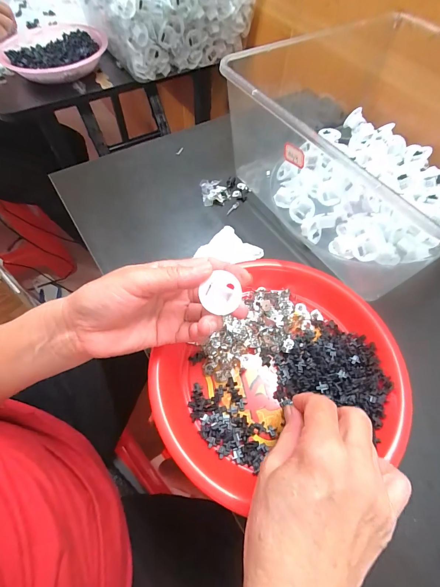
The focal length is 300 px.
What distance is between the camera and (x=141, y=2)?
1.522 feet

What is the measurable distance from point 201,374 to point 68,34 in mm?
718

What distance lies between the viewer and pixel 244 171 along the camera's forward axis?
435 millimetres

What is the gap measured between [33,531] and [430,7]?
72.7 cm

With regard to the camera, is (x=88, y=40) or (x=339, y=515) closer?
(x=339, y=515)

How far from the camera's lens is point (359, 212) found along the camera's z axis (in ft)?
1.30

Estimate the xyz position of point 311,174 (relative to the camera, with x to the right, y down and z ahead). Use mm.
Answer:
(131, -171, 426)

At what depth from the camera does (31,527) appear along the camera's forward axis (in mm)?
230

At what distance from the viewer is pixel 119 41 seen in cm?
51.8

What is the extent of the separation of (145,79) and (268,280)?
49.5 centimetres

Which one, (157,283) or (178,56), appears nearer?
(157,283)

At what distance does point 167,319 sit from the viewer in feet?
0.83

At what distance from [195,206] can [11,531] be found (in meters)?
0.37

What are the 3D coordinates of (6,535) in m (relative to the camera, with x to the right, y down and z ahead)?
(-0.156, 0.176, 0.216)

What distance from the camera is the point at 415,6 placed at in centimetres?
40.1

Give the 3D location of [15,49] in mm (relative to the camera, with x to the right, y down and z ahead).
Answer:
(-386, -460, 558)

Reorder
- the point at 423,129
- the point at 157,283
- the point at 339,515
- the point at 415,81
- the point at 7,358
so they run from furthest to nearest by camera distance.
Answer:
the point at 423,129, the point at 415,81, the point at 7,358, the point at 157,283, the point at 339,515

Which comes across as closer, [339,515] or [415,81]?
[339,515]

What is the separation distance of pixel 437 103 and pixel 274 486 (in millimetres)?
536

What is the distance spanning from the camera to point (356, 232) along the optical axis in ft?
1.22

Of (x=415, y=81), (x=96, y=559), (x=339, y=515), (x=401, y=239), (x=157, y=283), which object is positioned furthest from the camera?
(x=415, y=81)

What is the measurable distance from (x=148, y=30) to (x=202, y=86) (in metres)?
0.18

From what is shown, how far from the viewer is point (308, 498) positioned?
15.8 centimetres
